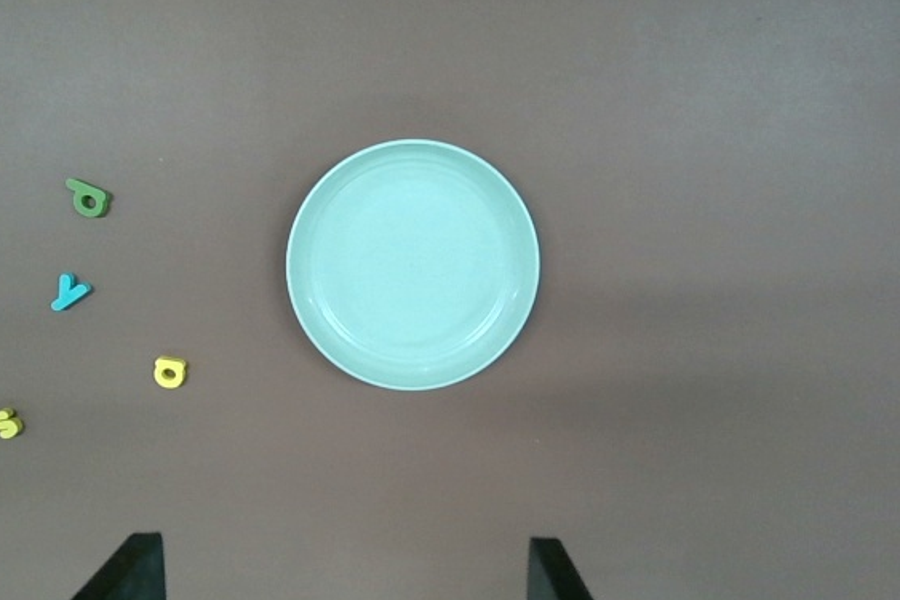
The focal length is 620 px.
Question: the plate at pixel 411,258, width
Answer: 19.7 centimeters

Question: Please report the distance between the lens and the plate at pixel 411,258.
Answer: 50.4 centimeters

